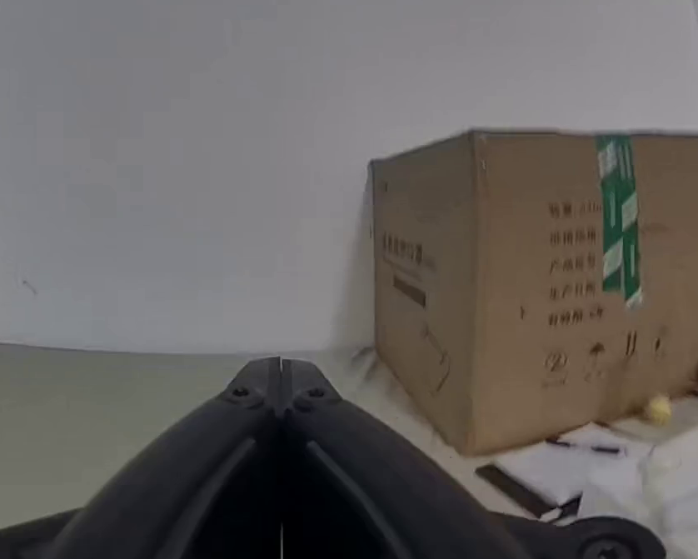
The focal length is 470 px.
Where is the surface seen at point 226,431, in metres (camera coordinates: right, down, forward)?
(-0.022, 0.029, 0.085)

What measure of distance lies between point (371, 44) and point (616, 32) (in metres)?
0.90

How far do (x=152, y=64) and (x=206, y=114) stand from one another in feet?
0.67

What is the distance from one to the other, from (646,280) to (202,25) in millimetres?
1165

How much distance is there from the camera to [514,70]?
1.25m

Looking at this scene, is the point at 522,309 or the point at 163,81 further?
the point at 163,81

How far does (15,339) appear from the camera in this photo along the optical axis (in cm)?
109.5

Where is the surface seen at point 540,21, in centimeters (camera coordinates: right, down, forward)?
(62.3, -75.2, 124.7)

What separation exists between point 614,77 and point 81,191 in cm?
166.4

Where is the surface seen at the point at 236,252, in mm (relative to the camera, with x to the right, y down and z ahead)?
(-285, -66, 1182)

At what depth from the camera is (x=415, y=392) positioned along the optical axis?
946 mm

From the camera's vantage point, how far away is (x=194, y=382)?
987mm

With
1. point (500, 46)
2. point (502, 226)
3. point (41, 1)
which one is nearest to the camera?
point (502, 226)

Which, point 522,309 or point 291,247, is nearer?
point 522,309

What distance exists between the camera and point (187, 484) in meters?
0.07

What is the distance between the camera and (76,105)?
3.376ft

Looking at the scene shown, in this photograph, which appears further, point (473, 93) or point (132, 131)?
point (473, 93)

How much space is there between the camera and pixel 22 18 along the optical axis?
3.097 feet

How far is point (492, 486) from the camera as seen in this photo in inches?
24.30

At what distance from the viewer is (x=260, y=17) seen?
108.9 centimetres

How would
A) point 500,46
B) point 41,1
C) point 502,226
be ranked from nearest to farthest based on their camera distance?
point 502,226
point 41,1
point 500,46

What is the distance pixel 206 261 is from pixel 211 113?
1.247ft

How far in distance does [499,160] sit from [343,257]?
0.65 metres
